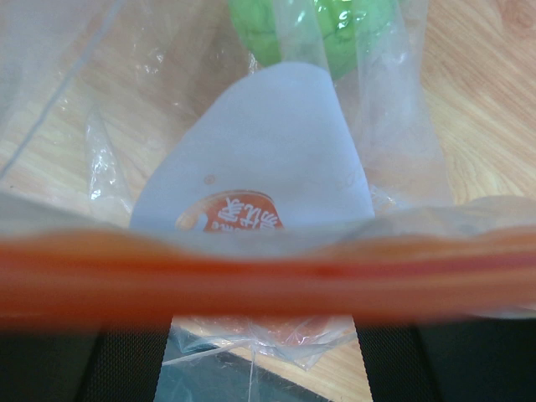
Q: Moving forward 10 centimeters along where it's aimed, does the hand stay short of the green fruit? Reply YES or NO.
A: NO
Q: aligned with the green fruit within 3 centimeters? Reply YES or NO.
A: NO
